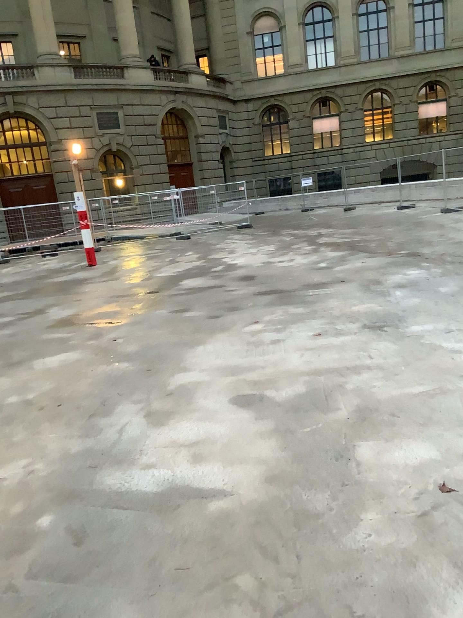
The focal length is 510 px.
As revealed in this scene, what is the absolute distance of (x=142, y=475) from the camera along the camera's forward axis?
2824mm

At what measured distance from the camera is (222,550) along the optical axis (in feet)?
7.17

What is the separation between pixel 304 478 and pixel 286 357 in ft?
5.86

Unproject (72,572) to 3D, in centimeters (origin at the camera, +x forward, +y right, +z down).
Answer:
(217, -67, 114)

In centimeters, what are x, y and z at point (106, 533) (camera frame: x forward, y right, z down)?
(239, -58, 108)

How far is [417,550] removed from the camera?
2037 millimetres

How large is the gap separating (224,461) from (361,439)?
78 centimetres

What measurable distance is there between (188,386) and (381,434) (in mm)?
1595

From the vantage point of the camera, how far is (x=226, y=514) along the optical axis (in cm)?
242

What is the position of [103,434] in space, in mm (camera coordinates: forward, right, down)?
(3340, -827, 863)

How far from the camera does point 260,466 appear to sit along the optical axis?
2.76 meters

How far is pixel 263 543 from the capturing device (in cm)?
220

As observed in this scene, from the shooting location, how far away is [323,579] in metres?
1.96

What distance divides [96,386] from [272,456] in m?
1.90

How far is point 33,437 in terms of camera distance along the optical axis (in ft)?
11.3

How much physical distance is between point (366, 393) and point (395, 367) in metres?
0.52

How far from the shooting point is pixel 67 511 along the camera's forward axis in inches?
102
